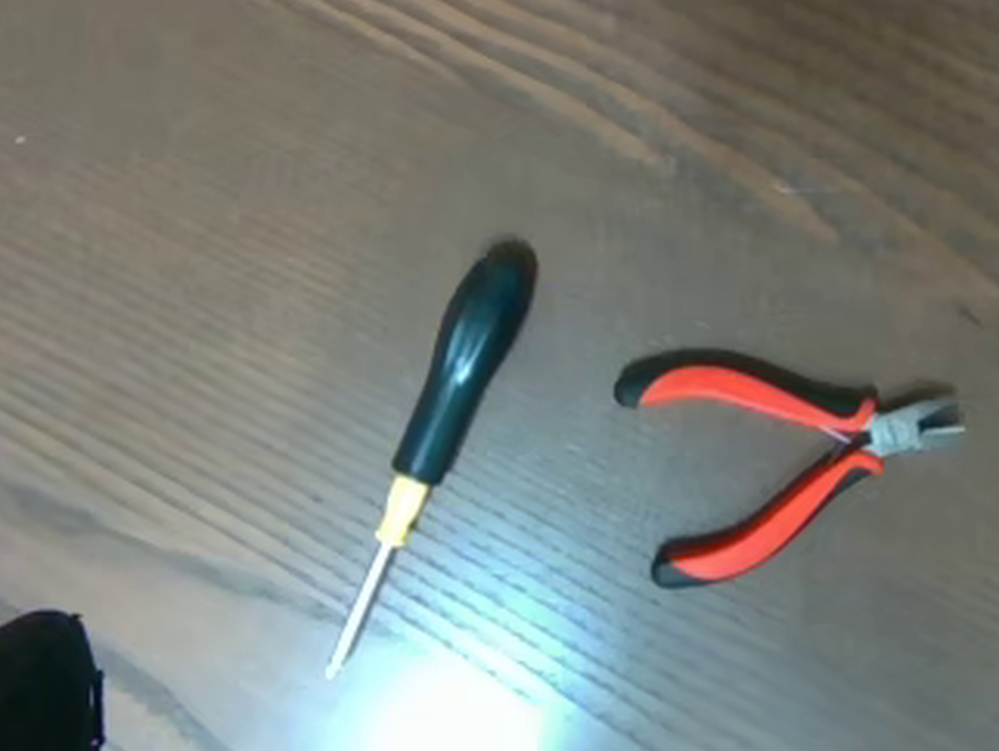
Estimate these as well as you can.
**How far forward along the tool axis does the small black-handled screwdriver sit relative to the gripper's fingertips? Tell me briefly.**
22.8 centimeters in the pointing direction.

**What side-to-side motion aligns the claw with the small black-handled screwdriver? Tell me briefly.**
For the small black-handled screwdriver: 3.2 centimeters left.

